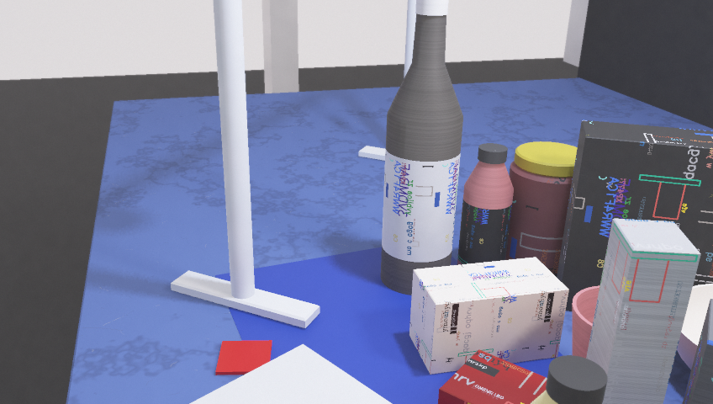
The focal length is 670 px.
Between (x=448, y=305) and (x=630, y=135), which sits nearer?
(x=448, y=305)

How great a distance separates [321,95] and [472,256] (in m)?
0.83

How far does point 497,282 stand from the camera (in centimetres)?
58.7

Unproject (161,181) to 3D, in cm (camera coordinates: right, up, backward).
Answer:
(-28.9, 3.1, -98.6)

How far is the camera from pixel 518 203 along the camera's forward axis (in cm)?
72.8

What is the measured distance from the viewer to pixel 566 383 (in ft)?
1.14

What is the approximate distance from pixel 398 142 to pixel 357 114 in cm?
70.6

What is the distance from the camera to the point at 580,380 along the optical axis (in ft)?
1.14

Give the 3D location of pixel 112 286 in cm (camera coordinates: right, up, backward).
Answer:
(-26.0, -9.0, -70.8)

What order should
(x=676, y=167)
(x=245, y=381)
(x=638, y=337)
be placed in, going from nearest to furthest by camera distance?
(x=638, y=337), (x=245, y=381), (x=676, y=167)

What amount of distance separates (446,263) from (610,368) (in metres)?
0.29

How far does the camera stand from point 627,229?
418 mm

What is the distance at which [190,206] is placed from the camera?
0.90 m

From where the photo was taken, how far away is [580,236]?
647 millimetres

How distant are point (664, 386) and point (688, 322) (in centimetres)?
21.8

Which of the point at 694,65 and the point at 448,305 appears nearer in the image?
the point at 448,305

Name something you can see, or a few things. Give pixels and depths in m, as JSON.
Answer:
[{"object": "box", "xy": [486, 312], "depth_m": 0.568}, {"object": "tile", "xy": [242, 356], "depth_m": 0.595}, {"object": "bottle", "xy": [486, 208], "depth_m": 0.697}]

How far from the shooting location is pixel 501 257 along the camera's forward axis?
2.384 feet
